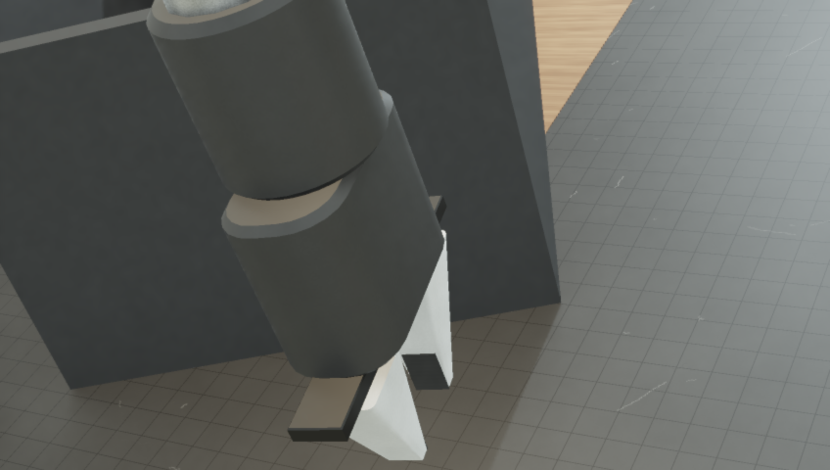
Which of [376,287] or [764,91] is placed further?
[764,91]

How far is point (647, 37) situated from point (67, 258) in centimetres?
45.6

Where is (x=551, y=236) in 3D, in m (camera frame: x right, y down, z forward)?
(0.079, 0.001, 0.745)

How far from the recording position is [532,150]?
0.73 meters

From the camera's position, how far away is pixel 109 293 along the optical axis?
729 millimetres

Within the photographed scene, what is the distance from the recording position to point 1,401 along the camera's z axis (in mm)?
783

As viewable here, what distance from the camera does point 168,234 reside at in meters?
0.70

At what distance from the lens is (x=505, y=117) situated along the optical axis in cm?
65.2

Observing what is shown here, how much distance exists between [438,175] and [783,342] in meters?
0.20

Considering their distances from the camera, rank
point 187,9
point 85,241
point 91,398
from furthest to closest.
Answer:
point 91,398 > point 85,241 > point 187,9

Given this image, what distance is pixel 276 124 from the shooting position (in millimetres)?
358

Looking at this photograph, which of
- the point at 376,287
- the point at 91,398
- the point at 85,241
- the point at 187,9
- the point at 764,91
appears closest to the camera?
the point at 187,9

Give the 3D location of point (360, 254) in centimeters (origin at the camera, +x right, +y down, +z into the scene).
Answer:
(-1.6, 0.6, 37.9)

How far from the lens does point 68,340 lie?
2.463 ft

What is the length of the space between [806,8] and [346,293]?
64.0cm

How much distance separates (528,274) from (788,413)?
164mm

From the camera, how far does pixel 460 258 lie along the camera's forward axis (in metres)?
0.71

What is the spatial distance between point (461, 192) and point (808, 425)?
0.21m

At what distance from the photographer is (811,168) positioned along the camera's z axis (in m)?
0.76

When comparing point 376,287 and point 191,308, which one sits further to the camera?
point 191,308

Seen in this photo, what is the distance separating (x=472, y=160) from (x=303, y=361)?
0.945ft

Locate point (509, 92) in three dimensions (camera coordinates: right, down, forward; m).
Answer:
(0.047, -0.072, 0.644)
